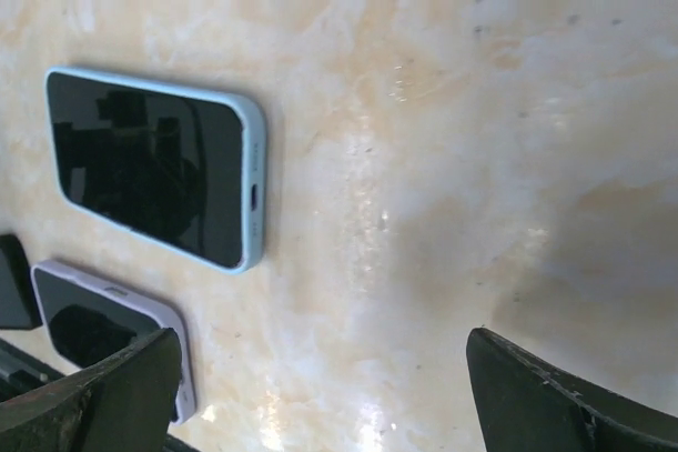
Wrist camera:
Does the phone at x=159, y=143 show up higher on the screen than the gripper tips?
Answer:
yes
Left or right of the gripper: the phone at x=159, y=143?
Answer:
left
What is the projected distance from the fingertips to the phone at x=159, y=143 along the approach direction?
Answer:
4.0 in
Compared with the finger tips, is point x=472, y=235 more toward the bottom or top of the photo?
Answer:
top
